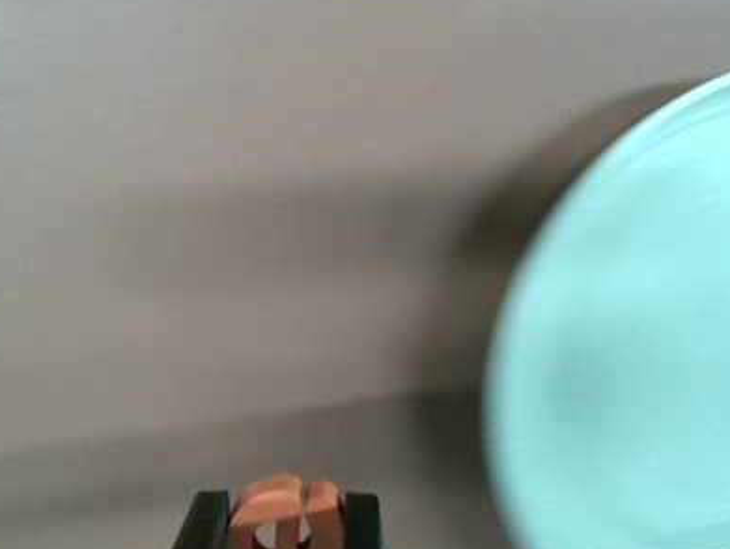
pixel 21,527 camera distance:
0.22 m.
pixel 165,531 distance from lens:
0.23 m.
distance from pixel 165,531 to pixel 505,380:
0.12 m.
camera range to pixel 505,380:
0.22 m.
